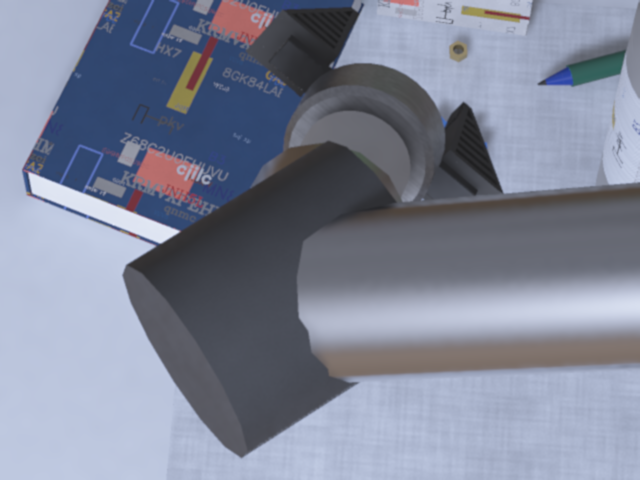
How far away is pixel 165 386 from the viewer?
1.48 m

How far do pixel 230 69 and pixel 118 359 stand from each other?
16.7 cm

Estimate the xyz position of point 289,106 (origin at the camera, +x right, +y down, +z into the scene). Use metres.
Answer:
(-0.016, -0.071, 1.512)

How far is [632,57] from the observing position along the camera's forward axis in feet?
4.50

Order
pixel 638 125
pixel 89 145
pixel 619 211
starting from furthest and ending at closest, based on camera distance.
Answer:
pixel 89 145 > pixel 638 125 > pixel 619 211

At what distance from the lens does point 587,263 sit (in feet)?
3.23

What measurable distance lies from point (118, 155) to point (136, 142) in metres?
0.01

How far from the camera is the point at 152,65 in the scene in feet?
4.99

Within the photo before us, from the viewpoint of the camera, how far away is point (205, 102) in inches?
59.53

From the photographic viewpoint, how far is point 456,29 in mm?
1569

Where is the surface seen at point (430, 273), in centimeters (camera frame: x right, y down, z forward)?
(4.0, 1.2, 101.8)

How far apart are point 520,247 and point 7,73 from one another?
0.61 m

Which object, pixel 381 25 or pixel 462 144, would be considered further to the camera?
pixel 381 25

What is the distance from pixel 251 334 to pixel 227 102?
1.578 feet

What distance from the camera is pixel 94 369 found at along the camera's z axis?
4.873ft

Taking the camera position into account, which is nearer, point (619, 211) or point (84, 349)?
point (619, 211)

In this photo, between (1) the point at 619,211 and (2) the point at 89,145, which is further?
(2) the point at 89,145

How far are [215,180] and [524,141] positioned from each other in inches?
6.84

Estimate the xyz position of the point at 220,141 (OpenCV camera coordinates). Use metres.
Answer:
(-0.053, -0.052, 1.503)

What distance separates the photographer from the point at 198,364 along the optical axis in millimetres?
1058

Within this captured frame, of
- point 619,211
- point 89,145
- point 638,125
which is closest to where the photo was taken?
point 619,211

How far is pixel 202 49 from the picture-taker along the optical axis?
1.52 m

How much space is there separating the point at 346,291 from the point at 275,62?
0.679 ft
